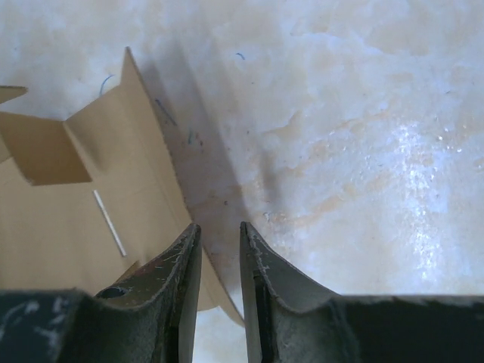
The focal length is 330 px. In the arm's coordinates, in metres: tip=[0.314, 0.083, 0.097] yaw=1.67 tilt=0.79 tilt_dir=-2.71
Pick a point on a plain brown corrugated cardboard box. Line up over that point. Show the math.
Plain brown corrugated cardboard box: at (5, 234)
Spot straight below the gripper: (259, 198)
Offset right in the picture ~ -0.240 m
Offset up in the picture ~ -0.048 m
Picture right, in the arm's axes = (cos(yaw), sin(yaw)) = (cos(1.67), sin(1.67)) = (-0.099, 0.995)
Picture up, in the arm's axes = (-sin(yaw), cos(yaw)) = (-0.995, -0.099)
Move = offset right * picture right + offset up * picture up = -0.240 * (-0.099, 0.995) + (-0.048) * (-0.995, -0.099) = (0.072, -0.234) m
Goal = tip + move = (0.314, 0.083) + (0.072, -0.234) = (0.386, -0.151) m
Distance to move = sqrt(0.072**2 + (-0.234)**2) = 0.245 m
Lined up before moving (within 0.02 m)? 0.245 >= 0.02, so no
